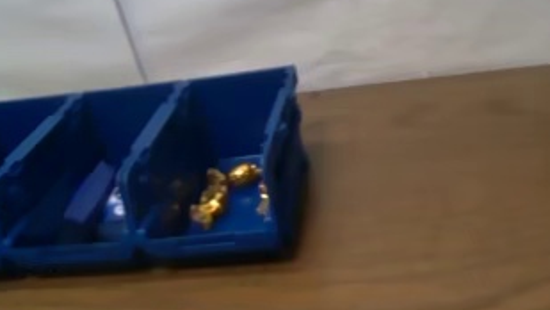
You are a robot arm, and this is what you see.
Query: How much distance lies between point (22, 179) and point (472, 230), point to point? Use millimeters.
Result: About 325 millimeters.
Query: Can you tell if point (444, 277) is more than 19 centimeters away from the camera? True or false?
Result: True
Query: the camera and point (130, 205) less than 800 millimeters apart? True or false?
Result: True
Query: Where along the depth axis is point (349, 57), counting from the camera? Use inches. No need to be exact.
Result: Looks like 24 inches.
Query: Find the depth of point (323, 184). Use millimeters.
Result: Around 479 millimeters.
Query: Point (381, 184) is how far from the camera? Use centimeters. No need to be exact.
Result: Its depth is about 46 centimeters.
